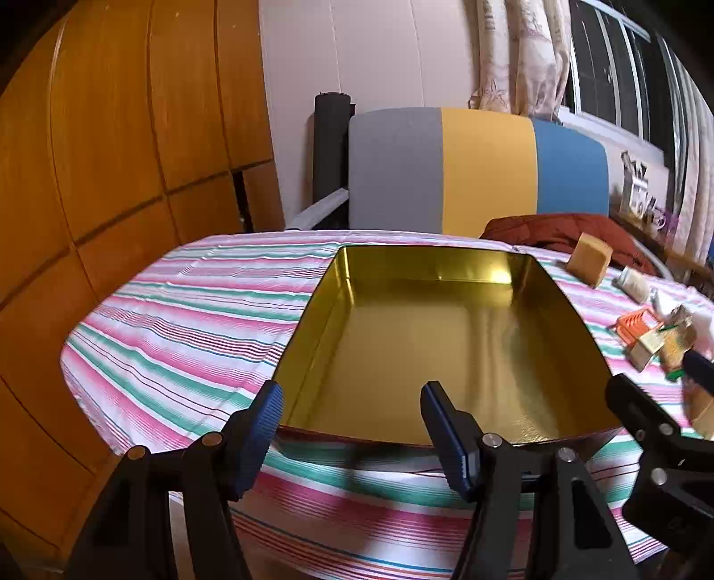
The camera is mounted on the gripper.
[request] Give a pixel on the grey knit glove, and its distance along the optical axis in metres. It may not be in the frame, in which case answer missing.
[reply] missing
[request] Let me know the depth of the spot at (x=147, y=257). Answer in a sentence.
[reply] In this image, the depth of the spot at (x=147, y=257) is roughly 0.683 m.
[request] Give the depth of the empty gold tin box @ (x=446, y=339) relative to the camera. Answer in a sentence. It may not be in the frame, in which case answer missing.
[reply] The estimated depth of the empty gold tin box @ (x=446, y=339) from the camera is 0.274 m.
[request] Distance of the spot at (x=490, y=323) relative to the spot at (x=381, y=405)? Answer in a sentence.
[reply] Measured point to point, the spot at (x=381, y=405) and the spot at (x=490, y=323) are 0.164 m apart.
